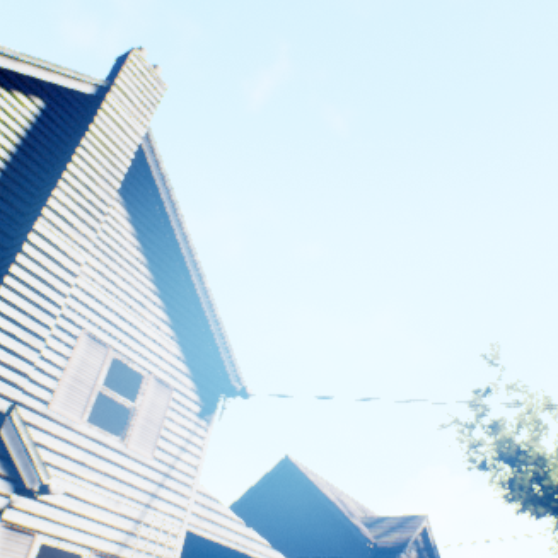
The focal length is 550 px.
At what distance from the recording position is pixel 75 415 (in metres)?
9.80

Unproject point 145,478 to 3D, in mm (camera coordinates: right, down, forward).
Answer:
(-2597, 3995, 10643)

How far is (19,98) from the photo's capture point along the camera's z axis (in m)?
10.8

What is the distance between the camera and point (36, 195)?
10.5m

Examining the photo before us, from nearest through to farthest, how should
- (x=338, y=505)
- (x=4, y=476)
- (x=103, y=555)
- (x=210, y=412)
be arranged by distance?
(x=4, y=476) → (x=103, y=555) → (x=210, y=412) → (x=338, y=505)

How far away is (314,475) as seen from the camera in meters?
29.6

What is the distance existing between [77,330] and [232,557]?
23.0ft

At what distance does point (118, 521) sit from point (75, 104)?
8.19 m

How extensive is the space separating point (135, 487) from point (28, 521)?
2143 millimetres

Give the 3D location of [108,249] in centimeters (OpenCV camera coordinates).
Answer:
(-338, -49, 1147)

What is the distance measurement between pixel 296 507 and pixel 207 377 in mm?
17333

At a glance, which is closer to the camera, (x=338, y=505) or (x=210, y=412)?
(x=210, y=412)

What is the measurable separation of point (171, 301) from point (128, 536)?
4989 mm

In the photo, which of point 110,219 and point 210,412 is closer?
point 110,219

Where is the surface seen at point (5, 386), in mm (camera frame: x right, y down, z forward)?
(-4042, 1668, 8396)

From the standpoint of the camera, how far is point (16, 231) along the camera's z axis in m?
9.95

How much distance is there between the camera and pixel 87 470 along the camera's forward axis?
9715mm

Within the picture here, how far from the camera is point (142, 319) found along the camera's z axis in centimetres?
1168

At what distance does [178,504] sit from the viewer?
1111 centimetres

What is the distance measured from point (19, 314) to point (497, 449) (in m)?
28.4

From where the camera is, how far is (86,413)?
9.98 metres

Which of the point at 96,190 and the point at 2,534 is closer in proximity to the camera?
the point at 2,534

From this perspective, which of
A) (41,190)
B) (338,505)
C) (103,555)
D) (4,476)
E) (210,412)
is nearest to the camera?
(4,476)
